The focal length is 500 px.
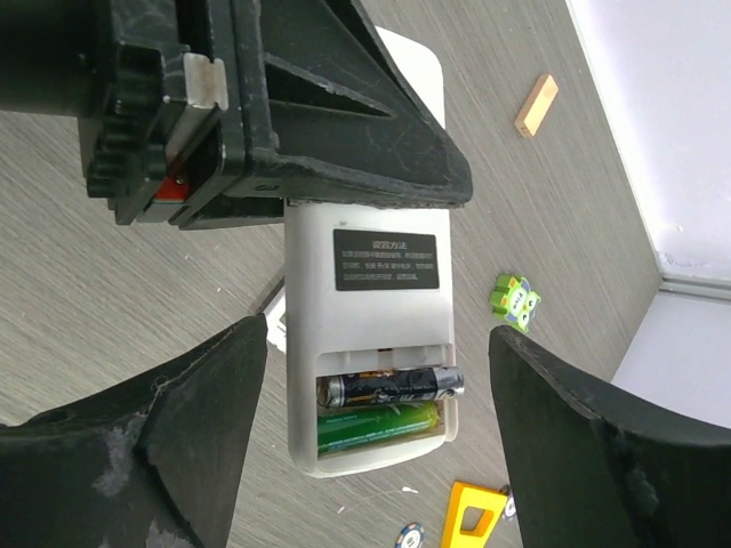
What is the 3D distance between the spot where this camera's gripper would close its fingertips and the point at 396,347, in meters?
0.009

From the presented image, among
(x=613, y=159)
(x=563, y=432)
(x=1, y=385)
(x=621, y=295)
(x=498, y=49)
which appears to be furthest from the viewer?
(x=621, y=295)

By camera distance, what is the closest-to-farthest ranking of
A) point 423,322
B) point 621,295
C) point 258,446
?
point 423,322
point 258,446
point 621,295

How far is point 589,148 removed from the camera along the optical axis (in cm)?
66.1

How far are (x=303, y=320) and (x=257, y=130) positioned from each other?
5.4 centimetres

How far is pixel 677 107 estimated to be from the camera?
2.088 ft

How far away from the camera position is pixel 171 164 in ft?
0.355

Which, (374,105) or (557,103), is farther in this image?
(557,103)

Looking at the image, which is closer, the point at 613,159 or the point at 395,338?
the point at 395,338

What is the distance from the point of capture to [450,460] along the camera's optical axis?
1.852 ft

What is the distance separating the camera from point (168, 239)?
13.74 inches

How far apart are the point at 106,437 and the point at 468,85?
0.511 meters

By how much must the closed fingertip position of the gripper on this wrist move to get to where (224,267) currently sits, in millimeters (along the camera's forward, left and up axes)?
(226, 109, 22)

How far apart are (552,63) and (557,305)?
1.013 feet

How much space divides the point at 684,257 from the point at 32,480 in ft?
3.191

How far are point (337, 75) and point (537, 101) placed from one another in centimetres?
49.8

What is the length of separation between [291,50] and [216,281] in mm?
277

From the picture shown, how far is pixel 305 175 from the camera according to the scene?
0.108 m

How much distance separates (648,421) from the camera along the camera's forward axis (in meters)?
0.071

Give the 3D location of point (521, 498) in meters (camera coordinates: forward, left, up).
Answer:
(0.112, -0.036, -0.052)

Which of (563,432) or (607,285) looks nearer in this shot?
(563,432)

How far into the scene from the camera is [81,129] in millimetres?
131

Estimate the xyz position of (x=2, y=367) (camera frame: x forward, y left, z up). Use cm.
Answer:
(30.2, 21.7, -5.6)

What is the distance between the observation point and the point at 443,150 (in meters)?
0.147

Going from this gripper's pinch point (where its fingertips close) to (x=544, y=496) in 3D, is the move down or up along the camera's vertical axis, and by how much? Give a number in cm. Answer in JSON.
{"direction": "down", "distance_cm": 2.7}

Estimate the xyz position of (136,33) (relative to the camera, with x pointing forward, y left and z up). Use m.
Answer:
(0.083, 0.038, 0.040)

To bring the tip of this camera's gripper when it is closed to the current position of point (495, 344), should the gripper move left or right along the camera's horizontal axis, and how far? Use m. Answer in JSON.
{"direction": "right", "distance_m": 0.033}
